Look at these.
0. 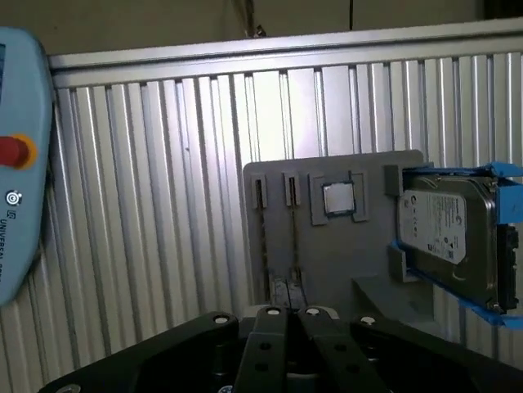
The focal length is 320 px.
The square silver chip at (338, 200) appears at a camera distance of 35.8 cm.
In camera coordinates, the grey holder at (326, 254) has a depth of 37.4 cm.
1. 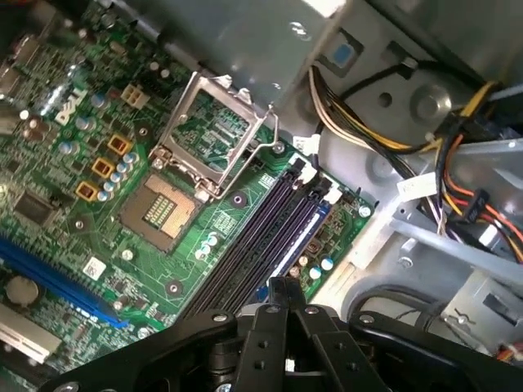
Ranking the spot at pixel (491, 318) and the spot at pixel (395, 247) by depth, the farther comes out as the spot at pixel (395, 247).
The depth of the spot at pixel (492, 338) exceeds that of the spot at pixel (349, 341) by 9.3 cm.
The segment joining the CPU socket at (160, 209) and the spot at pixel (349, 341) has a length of 15.5 cm.
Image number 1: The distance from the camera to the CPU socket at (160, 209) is 21.2 cm.
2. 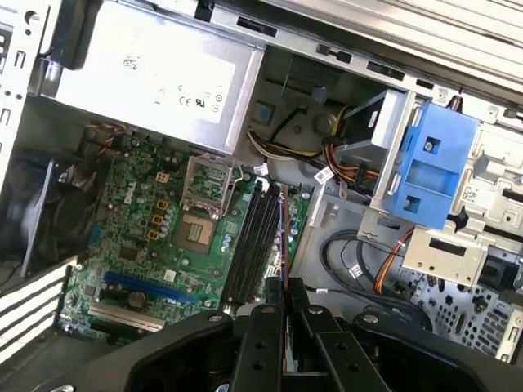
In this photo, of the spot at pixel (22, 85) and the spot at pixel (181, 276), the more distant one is the spot at pixel (181, 276).
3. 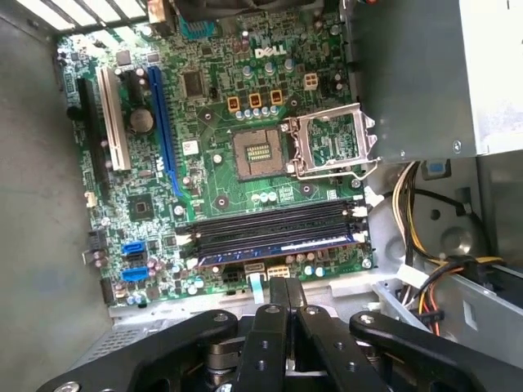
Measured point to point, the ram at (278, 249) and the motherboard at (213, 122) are 12.1 cm apart.
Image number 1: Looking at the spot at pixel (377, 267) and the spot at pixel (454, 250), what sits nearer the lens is the spot at pixel (454, 250).
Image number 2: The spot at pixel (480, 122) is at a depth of 23.1 cm.
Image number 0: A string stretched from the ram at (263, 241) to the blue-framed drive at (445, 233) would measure 18.3 cm.
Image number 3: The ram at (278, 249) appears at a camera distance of 26.8 cm.
